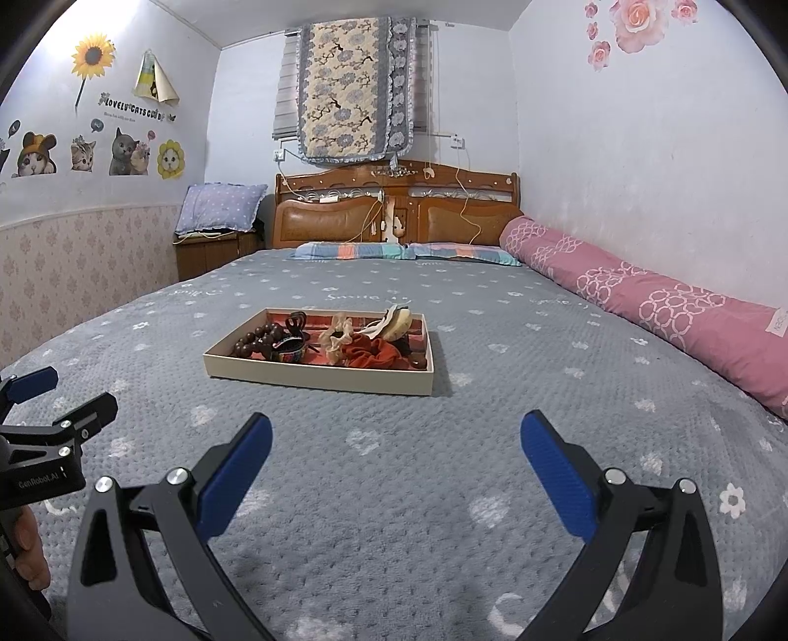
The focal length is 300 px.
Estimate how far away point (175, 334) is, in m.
0.518
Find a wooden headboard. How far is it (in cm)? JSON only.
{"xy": [359, 194], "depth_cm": 199.4}
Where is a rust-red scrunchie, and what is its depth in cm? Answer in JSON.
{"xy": [365, 354], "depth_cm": 42.3}
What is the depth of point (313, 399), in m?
0.359
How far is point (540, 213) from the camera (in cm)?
168.9
